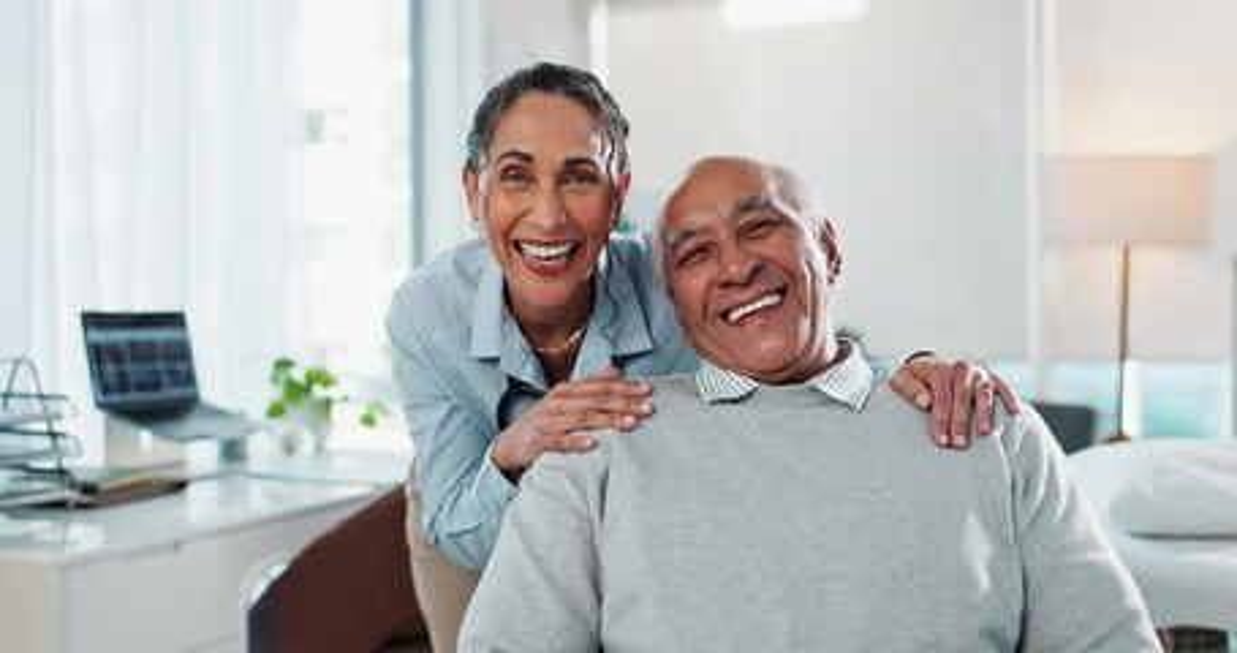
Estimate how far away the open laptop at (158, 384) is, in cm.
268.4
